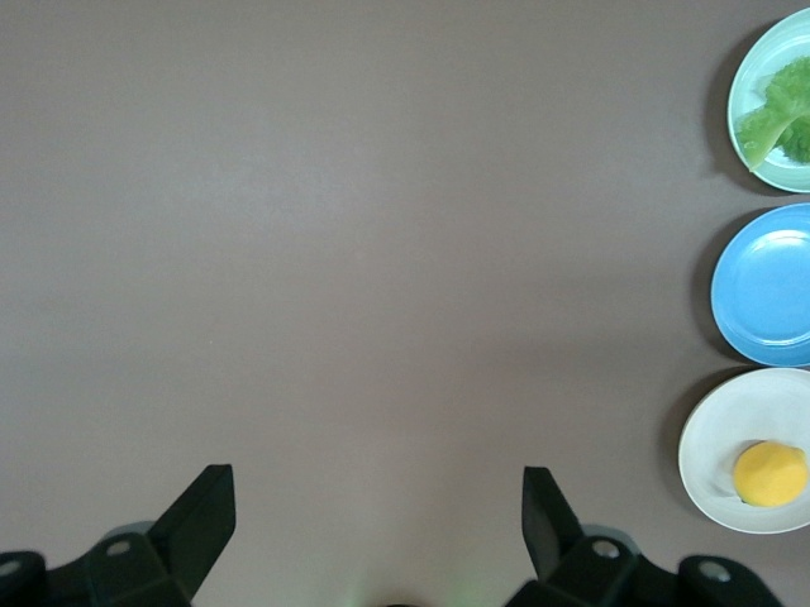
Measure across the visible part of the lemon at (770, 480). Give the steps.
Physical size ≈ 7.7 cm
Edge pixels: (770, 441), (770, 506)
Size in pixels = 506 − 441 = 65 px
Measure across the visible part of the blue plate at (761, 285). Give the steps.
Physical size ≈ 17.8 cm
Edge pixels: (760, 216), (760, 362)
Size in pixels = 362 − 216 = 146 px
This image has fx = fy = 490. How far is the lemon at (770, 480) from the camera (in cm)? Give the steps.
Distance = focal length × physical size / size in pixels = 490 × 7.7 / 65 = 58.0 cm
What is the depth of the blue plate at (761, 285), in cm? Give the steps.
Distance = focal length × physical size / size in pixels = 490 × 17.8 / 146 = 59.7 cm
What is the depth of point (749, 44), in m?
0.560
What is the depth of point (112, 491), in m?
0.701
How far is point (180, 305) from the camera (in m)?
0.648
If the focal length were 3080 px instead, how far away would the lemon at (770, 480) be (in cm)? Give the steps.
Distance = focal length × physical size / size in pixels = 3080 × 7.7 / 65 = 364.9 cm
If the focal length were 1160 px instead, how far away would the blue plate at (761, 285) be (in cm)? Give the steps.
Distance = focal length × physical size / size in pixels = 1160 × 17.8 / 146 = 141.4 cm
